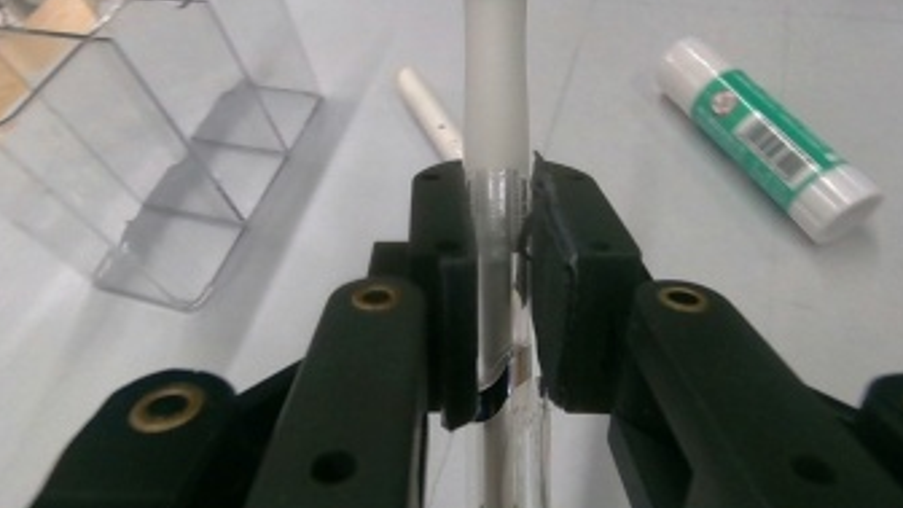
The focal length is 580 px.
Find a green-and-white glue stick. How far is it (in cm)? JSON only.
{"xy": [823, 192], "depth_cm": 19.1}
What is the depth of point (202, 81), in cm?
20.8
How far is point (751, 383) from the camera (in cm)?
6.4
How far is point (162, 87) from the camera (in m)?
0.191
